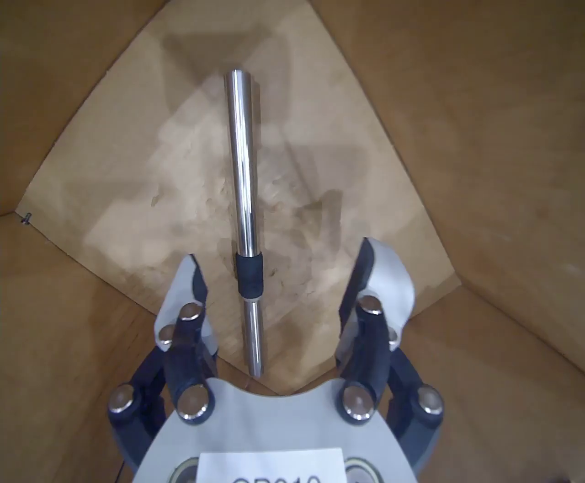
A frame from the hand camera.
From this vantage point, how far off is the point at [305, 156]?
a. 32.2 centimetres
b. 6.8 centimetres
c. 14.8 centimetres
c.
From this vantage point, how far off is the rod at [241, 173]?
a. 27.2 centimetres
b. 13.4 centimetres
b.
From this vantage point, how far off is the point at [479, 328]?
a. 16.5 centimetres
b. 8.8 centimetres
a.
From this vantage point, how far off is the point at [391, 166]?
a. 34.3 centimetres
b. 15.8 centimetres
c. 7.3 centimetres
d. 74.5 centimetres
b.
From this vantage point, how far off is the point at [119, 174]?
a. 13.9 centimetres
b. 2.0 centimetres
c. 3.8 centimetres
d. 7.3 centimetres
a.
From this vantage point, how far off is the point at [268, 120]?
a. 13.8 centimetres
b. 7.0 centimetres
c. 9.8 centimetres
a.
